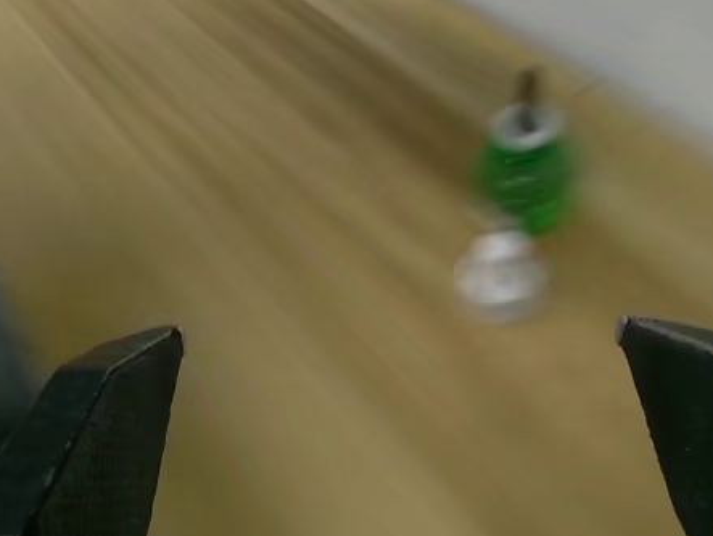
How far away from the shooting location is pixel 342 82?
1.152 ft

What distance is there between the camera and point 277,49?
0.37 m

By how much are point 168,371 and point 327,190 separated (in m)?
0.23

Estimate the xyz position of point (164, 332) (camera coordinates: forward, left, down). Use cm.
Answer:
(10.3, 3.2, 1.1)

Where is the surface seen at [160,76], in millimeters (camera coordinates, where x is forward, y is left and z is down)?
(384, 121, -117)

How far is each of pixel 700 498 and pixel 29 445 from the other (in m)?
0.08

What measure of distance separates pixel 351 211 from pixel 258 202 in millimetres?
51

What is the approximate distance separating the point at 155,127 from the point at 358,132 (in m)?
0.12

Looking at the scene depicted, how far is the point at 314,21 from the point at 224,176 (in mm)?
119

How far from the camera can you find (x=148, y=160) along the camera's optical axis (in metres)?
0.35

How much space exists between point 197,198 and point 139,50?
13.5cm

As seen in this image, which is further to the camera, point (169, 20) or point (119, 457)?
point (169, 20)

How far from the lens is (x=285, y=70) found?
36.5cm

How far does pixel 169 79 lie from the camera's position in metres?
0.38

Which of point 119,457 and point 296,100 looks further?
point 296,100

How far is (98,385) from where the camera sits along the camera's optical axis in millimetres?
72

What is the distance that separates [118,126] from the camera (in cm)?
37.0

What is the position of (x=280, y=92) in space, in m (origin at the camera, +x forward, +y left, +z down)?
(0.356, 0.043, -0.099)

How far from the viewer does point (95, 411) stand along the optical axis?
68mm

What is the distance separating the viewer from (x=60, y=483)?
0.06m
